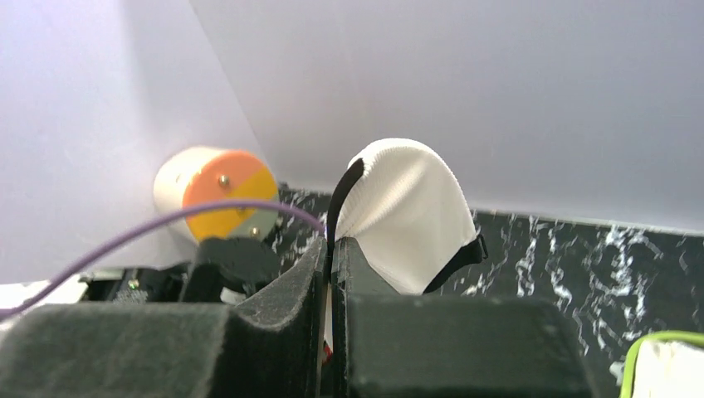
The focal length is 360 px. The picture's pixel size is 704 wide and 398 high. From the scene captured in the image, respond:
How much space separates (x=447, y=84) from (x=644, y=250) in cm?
43.8

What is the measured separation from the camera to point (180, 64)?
0.842 meters

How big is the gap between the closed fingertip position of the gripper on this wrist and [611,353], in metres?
0.527

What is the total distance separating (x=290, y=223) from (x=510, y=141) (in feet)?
1.819

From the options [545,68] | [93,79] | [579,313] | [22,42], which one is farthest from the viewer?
[93,79]

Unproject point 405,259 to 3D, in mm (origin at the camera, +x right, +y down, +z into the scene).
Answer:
(26, 27, 175)

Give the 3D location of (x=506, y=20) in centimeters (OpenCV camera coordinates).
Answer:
(24.4, -28.8, 56.3)

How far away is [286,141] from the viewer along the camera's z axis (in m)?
0.999

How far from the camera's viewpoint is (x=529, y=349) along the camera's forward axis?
1.23 inches

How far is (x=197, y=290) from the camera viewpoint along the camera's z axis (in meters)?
0.285

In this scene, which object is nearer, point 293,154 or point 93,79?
point 93,79

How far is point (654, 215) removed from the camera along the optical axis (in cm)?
62.2

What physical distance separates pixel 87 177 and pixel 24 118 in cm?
13.9

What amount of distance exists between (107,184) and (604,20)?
3.044 feet

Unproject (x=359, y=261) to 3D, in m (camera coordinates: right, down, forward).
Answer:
(0.002, 0.018, 0.110)

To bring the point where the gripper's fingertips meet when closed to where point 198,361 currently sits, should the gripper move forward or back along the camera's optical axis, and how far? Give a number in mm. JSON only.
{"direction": "back", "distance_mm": 118}

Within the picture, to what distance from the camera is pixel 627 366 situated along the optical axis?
396mm

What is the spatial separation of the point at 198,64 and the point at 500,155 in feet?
2.409

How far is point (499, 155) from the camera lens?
2.325 ft

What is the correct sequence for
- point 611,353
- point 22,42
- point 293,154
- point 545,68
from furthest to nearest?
point 293,154 → point 22,42 → point 545,68 → point 611,353

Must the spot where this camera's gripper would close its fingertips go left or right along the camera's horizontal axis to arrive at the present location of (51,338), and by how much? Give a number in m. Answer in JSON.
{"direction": "left", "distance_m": 0.018}

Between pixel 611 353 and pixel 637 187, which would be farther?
pixel 637 187

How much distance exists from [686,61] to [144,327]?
2.253ft

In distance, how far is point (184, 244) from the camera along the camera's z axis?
89.6cm

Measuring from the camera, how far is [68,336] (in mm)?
31

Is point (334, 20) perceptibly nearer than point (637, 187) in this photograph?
No

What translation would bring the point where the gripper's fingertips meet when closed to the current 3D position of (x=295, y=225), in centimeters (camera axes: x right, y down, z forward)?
(-13.7, 4.1, 77.8)
